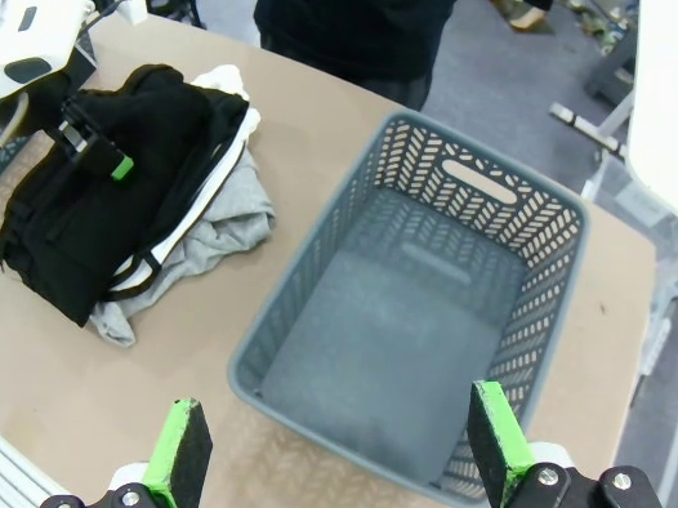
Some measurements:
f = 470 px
The distance from the camera to pixel [275, 102] is 0.58 m.
As far as I can tell, pixel [54, 241] is 0.38 m from the camera.
Between pixel [106, 234] and pixel [191, 498], the distance is 0.35 m.
